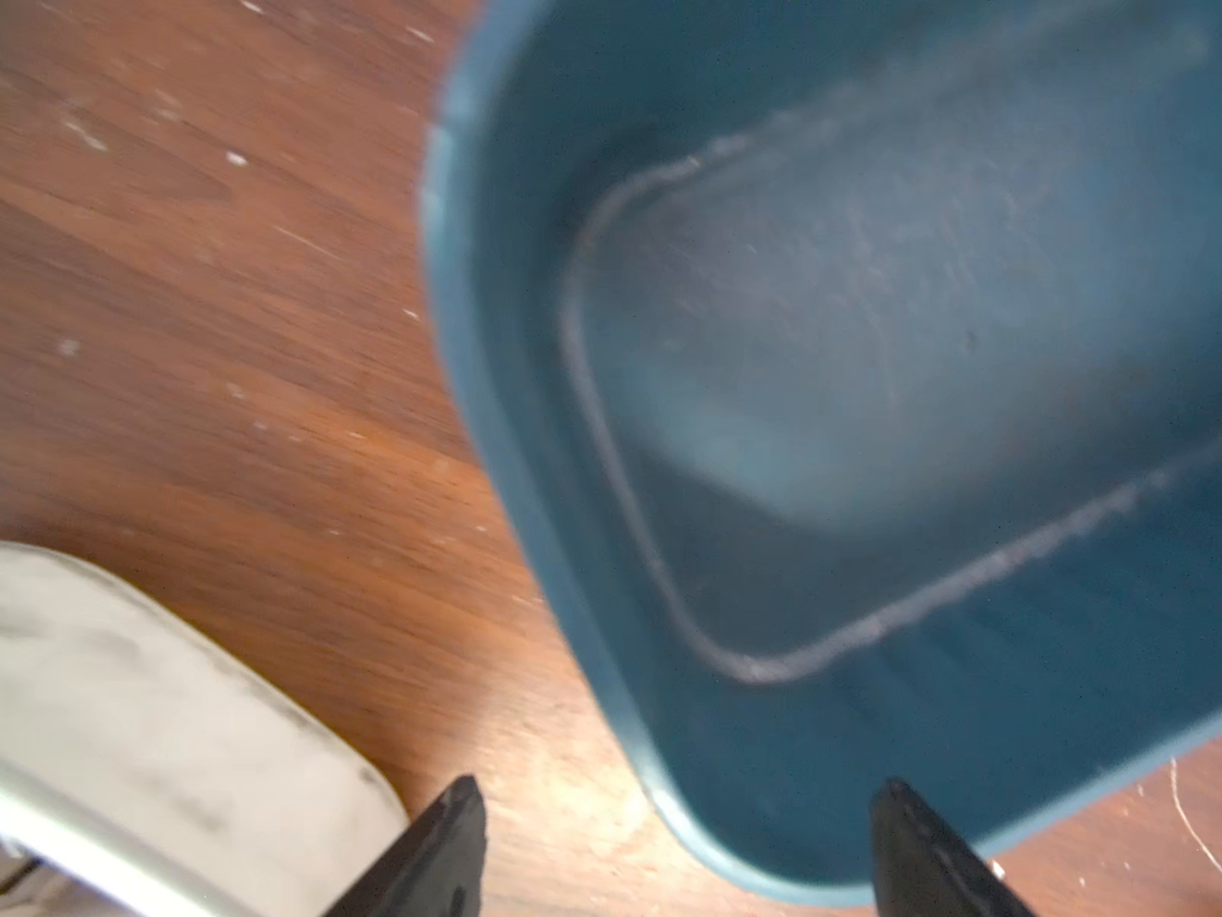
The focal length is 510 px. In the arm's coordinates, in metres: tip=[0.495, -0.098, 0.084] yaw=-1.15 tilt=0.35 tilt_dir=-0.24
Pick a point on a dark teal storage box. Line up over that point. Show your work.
Dark teal storage box: pixel (930, 359)
Where the gripper would land: (671, 768)
Gap right in the picture ≈ 0.090 m
Gap up in the picture ≈ 0.071 m
Picture right, in the arm's axes = (cos(yaw), sin(yaw)) = (cos(-1.15), sin(-1.15)) = (0.408, -0.913)
Picture up, in the arm's axes = (-sin(yaw), cos(yaw)) = (0.913, 0.408)
Move = gap right * picture right + gap up * picture up = 0.090 * (0.408, -0.913) + 0.071 * (0.913, 0.408) = (0.102, -0.053) m
Target = tip + move = (0.495, -0.098) + (0.102, -0.053) = (0.597, -0.151) m
Distance to move = sqrt(0.102^2 + (-0.053)^2) = 0.115 m
Lined up before moving (within 0.02 m)? 0.115 >= 0.02, so no
